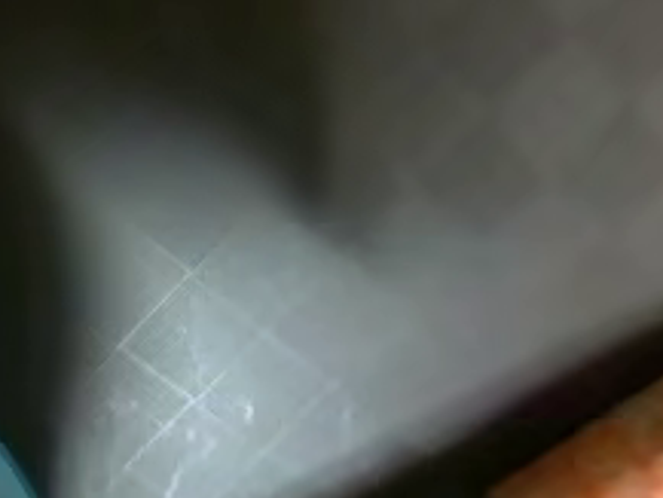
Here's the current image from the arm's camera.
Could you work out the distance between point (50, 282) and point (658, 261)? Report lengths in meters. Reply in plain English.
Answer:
From point (50, 282) to point (658, 261) it is 0.076 meters.
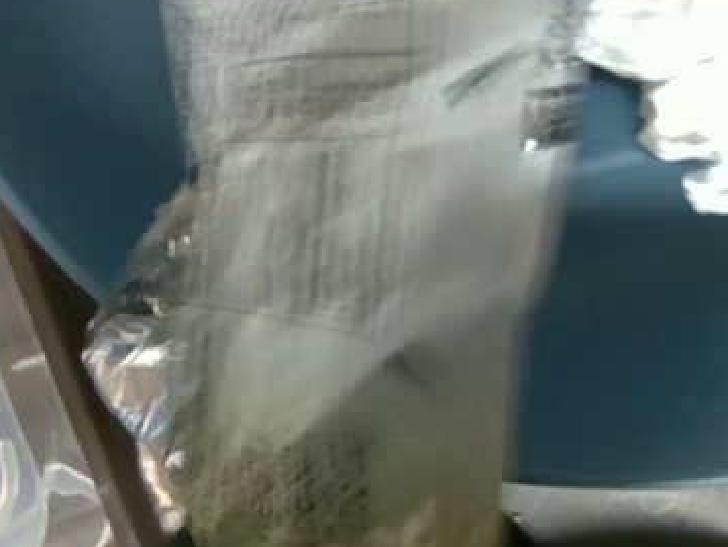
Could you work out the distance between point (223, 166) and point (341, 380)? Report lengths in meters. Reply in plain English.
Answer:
From point (223, 166) to point (341, 380) it is 0.028 meters.
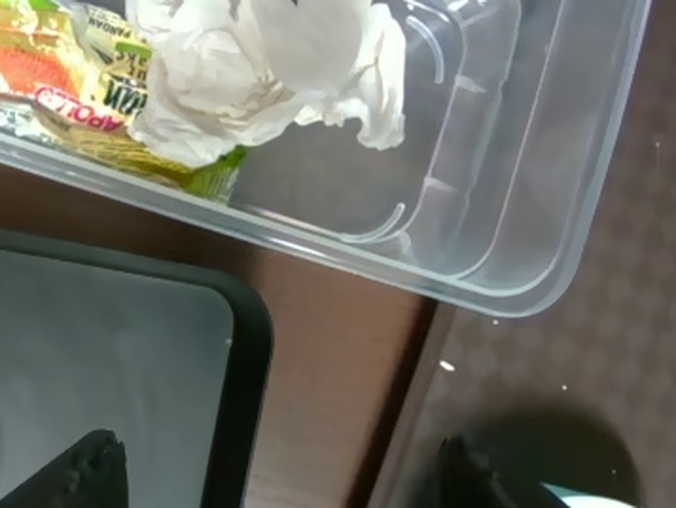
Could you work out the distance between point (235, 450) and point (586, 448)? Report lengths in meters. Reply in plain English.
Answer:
From point (235, 450) to point (586, 448) it is 0.162 meters.
